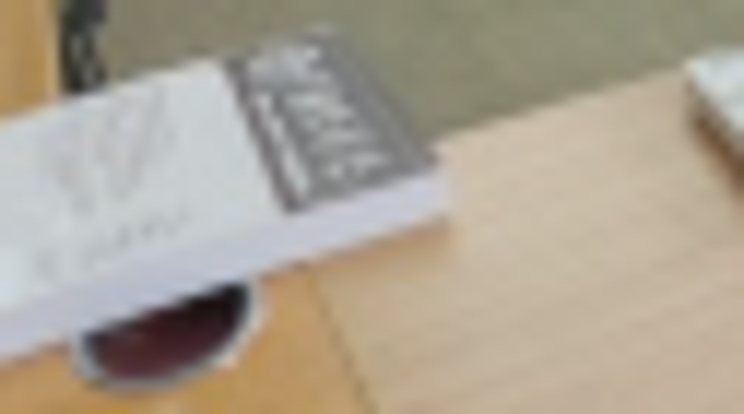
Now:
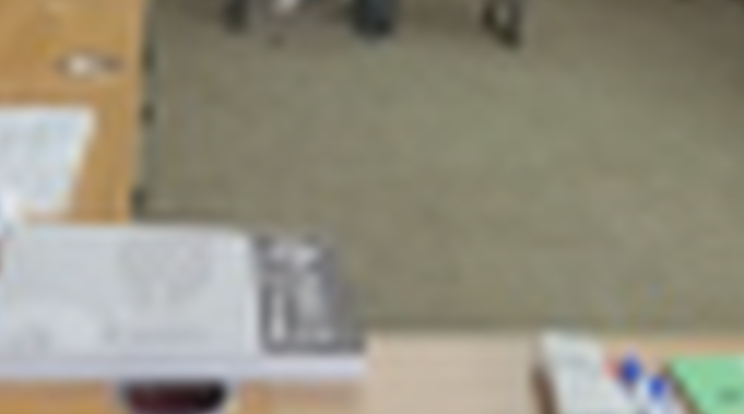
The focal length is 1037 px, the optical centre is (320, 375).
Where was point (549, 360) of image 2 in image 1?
[710, 97]
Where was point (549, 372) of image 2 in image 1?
[718, 114]
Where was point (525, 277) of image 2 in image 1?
[562, 46]
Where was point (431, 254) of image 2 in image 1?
[452, 52]
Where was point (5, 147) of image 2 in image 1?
out of view
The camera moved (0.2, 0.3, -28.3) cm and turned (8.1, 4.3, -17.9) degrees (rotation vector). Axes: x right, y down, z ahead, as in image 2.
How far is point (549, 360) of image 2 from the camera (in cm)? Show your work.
Match in image 1: (710, 97)
Lens distortion: too large to triangulate
Estimated depth ≈ 76.3 cm
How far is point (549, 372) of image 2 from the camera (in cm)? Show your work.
Match in image 1: (718, 114)
Lens distortion: too large to triangulate
Estimated depth ≈ 75.5 cm
